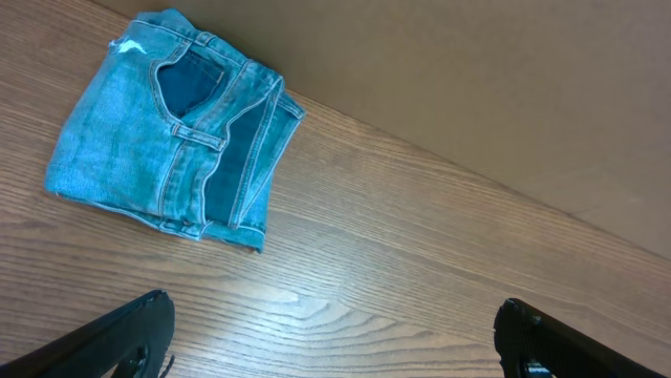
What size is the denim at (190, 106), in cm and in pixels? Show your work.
Actual span ≈ 20.0 cm
Edge pixels: (148, 225), (215, 36)
Span in the image = √((215 − 148)² + (225 − 36)²) = 201 px
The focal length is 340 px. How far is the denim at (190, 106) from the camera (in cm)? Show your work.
Depth = focal length × actual span ÷ span in the image = 340 × 20.0 ÷ 201 = 33.8 cm
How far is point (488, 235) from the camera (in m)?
0.527
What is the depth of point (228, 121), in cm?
33.0
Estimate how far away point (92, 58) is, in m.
0.379
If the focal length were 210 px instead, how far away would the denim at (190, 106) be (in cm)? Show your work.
Depth = focal length × actual span ÷ span in the image = 210 × 20.0 ÷ 201 = 20.9 cm
